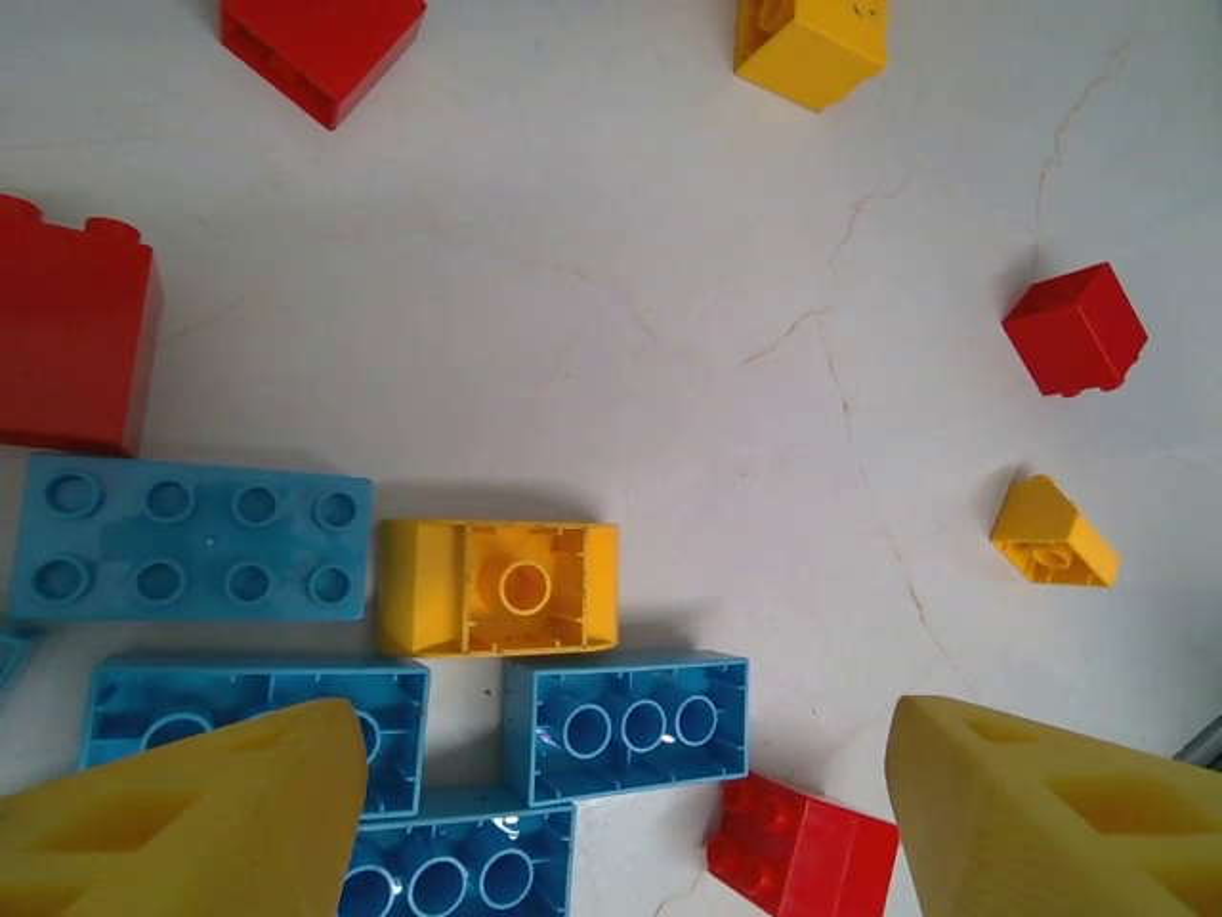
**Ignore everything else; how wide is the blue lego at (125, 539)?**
about 3.0 cm

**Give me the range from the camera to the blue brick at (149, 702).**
about 14.4 cm

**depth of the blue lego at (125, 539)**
about 14.5 cm

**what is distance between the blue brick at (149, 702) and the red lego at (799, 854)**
about 16.1 cm

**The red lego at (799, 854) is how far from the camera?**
about 19.8 cm

